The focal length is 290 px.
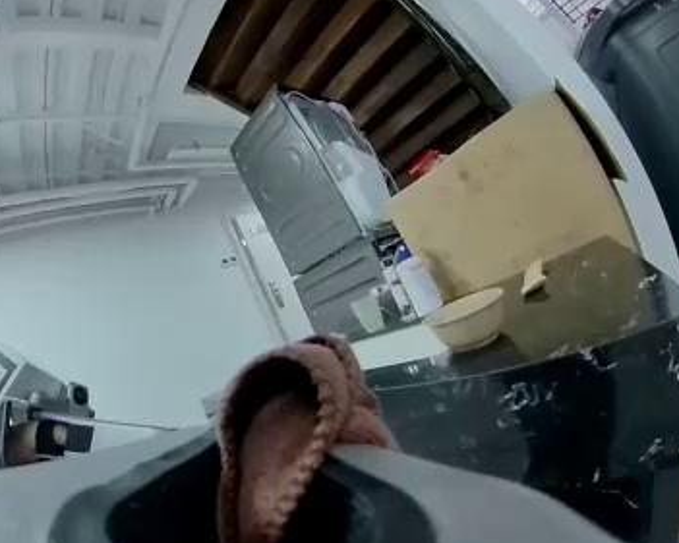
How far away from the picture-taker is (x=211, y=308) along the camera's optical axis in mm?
2648

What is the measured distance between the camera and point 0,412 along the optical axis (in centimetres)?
9.7

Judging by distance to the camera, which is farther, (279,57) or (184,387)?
(184,387)

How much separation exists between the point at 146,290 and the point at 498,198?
8.572 feet

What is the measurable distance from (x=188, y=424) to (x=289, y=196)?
81.72 inches

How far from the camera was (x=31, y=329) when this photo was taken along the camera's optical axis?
4.637 feet

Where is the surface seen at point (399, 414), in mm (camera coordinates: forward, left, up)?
(375, -86, -184)

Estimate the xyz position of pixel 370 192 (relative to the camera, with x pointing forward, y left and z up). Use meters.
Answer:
(1.313, -0.143, 0.345)

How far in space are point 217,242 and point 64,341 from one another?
1.831 metres

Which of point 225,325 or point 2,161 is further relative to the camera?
point 225,325

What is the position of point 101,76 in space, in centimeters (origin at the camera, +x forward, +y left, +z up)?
(131.4, 145.7, 137.0)

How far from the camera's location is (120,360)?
1.864m

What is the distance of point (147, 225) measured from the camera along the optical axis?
8.058ft

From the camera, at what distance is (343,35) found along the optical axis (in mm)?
1679

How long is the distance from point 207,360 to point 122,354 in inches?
30.80

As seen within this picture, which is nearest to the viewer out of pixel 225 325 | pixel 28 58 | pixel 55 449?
pixel 55 449

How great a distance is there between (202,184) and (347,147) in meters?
2.404

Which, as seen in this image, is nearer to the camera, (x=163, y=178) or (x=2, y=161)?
(x=2, y=161)

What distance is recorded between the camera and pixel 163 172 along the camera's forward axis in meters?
2.330

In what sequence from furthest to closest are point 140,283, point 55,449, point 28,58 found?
point 140,283
point 28,58
point 55,449

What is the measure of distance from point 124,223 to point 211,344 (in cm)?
149.2

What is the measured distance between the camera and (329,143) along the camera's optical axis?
1345 millimetres

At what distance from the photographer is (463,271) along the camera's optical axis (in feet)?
2.664
